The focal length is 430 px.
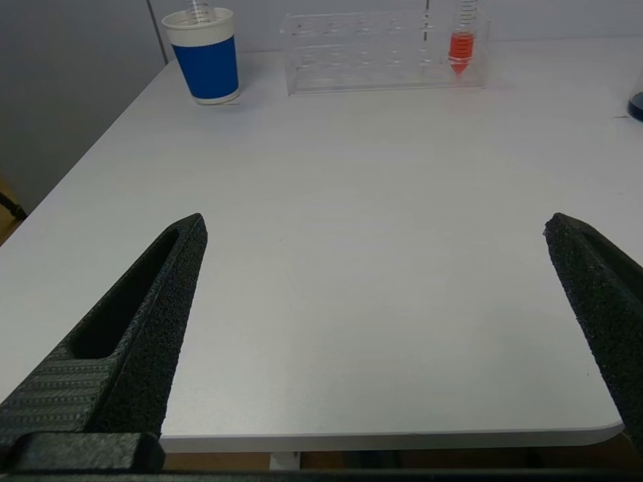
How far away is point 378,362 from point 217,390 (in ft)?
0.296

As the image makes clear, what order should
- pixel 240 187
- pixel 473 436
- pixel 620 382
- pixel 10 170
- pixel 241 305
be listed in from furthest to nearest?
1. pixel 10 170
2. pixel 240 187
3. pixel 241 305
4. pixel 473 436
5. pixel 620 382

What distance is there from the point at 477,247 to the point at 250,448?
0.648 feet

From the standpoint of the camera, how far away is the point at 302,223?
13.55 inches

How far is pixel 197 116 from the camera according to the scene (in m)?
0.516

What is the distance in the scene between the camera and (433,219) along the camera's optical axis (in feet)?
1.094

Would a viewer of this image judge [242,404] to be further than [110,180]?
No

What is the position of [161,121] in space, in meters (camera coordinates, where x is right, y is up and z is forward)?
(-0.187, 0.140, 0.514)

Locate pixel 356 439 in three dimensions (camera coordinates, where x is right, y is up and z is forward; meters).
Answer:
(0.018, -0.099, 0.215)

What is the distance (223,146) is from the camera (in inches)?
17.81

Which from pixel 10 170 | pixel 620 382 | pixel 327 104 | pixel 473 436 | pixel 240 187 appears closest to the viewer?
pixel 620 382

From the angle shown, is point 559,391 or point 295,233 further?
point 295,233

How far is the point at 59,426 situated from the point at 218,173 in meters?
0.366

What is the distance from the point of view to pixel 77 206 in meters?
0.395

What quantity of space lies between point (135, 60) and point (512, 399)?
0.774 metres

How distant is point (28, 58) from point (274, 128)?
566 mm

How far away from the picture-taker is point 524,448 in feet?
0.727

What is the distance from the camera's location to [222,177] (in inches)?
16.03

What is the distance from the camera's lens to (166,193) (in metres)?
0.396

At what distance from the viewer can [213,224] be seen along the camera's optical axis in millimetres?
355

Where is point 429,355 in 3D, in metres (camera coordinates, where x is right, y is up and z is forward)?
(0.062, -0.065, 0.243)

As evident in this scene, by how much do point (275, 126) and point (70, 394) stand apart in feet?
1.425

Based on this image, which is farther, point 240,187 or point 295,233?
point 240,187
